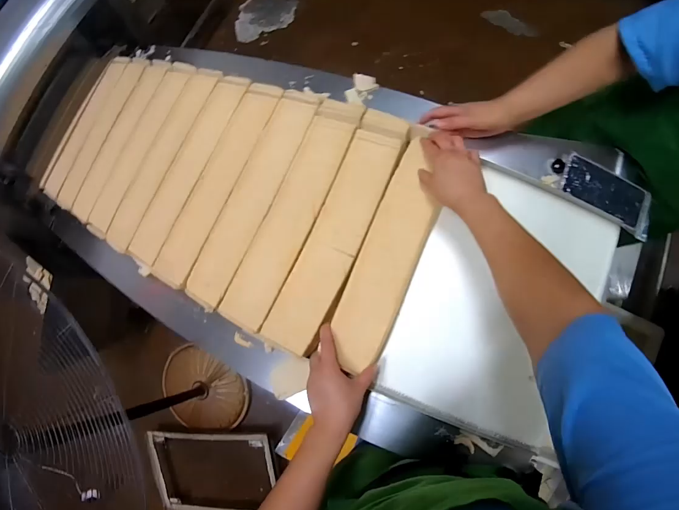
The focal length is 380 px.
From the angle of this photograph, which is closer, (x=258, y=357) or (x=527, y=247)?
(x=527, y=247)

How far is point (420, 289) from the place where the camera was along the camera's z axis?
0.564 meters

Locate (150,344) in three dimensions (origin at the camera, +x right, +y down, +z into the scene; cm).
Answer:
(-81.0, 37.8, 143.1)

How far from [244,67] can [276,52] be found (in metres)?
1.342

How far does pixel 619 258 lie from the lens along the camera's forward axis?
4.437 feet

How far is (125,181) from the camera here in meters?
0.662

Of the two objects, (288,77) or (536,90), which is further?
(288,77)

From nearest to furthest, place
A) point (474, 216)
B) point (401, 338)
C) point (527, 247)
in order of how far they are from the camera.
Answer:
1. point (527, 247)
2. point (474, 216)
3. point (401, 338)

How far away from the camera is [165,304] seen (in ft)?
2.091

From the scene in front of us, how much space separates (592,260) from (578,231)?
0.056 metres

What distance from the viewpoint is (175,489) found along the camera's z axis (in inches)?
57.03

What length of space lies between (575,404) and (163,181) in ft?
2.278

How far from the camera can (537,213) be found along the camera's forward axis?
0.572 metres

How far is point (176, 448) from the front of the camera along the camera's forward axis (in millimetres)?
1479

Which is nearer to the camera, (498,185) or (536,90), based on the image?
(536,90)

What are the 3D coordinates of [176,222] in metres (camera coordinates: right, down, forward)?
(-0.285, -0.055, 0.613)

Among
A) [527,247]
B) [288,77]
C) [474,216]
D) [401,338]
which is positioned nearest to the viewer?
[527,247]

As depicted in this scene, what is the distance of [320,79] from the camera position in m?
0.673

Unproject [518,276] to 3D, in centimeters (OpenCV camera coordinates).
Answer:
(17.1, 2.1, 33.4)

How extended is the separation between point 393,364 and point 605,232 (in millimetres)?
415

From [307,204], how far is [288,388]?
280 millimetres

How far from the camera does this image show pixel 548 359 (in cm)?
26.8

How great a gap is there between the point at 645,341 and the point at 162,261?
155.4cm
